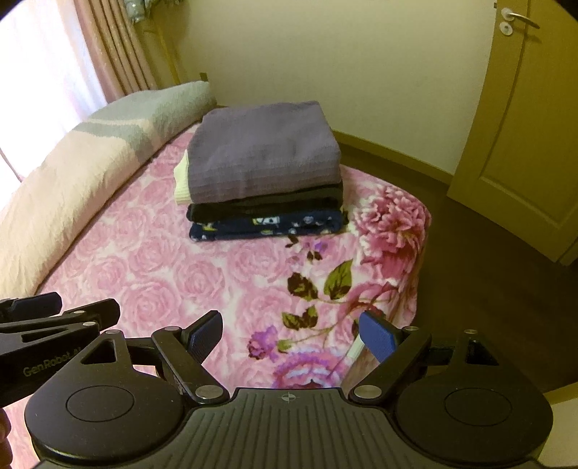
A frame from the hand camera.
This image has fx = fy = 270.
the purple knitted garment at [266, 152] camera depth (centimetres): 41.9
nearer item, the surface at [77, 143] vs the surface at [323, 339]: surface at [323, 339]
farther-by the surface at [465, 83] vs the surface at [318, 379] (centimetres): 39.3
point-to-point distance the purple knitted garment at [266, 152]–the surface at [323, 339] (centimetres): 31.7
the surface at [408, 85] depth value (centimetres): 94.9
